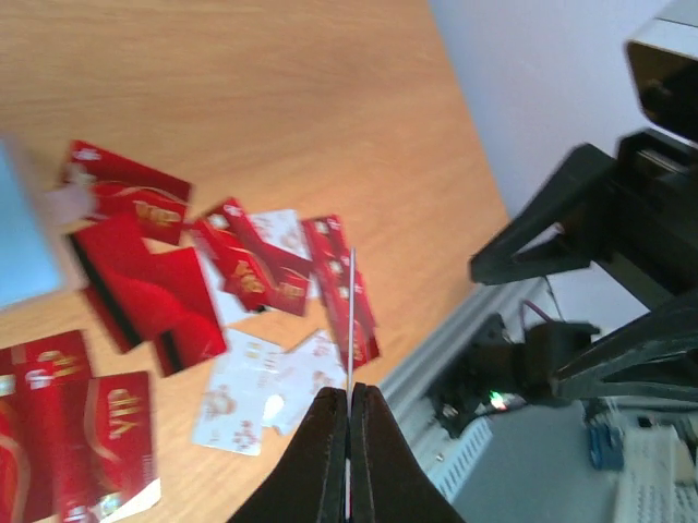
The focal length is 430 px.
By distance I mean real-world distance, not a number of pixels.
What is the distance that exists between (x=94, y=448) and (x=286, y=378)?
14.5cm

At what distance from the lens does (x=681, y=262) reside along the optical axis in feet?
0.589

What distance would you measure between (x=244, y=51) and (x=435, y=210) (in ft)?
0.993

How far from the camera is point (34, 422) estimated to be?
239mm

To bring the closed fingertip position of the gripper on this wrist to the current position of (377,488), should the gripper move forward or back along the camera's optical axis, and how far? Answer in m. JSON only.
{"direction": "back", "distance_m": 0.039}

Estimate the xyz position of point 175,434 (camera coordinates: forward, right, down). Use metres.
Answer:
(0.290, -0.117, 0.120)

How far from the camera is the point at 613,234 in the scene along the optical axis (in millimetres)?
212

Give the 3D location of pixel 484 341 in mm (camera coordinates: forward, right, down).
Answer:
(562, 184, 110)

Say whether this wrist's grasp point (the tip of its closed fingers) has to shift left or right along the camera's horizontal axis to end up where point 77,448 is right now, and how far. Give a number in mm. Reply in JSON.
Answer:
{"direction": "left", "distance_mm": 159}

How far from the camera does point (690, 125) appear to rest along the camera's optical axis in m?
0.152

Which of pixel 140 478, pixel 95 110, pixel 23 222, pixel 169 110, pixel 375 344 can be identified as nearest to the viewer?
pixel 23 222

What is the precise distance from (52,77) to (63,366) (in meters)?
0.190

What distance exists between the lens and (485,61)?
68.7cm

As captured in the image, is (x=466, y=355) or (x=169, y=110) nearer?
(x=169, y=110)

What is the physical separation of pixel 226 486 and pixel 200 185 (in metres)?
0.228

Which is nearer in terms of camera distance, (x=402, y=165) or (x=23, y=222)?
(x=23, y=222)

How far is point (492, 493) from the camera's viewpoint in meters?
0.518

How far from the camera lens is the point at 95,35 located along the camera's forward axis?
30.6 centimetres

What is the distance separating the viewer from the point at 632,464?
30.76 inches

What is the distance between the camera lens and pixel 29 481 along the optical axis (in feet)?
0.765

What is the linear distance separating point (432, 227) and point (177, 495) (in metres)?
0.406

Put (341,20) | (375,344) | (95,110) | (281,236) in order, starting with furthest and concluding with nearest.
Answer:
(341,20) → (375,344) → (281,236) → (95,110)

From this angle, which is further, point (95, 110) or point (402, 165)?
point (402, 165)

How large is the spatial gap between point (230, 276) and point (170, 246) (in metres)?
0.052

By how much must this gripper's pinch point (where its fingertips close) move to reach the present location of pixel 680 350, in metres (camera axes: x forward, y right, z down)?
(0.042, 0.108, -0.004)

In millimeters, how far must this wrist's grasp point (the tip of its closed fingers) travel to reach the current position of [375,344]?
350

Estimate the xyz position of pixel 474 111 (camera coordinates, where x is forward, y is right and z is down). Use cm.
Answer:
(72.3, 22.0, -25.0)
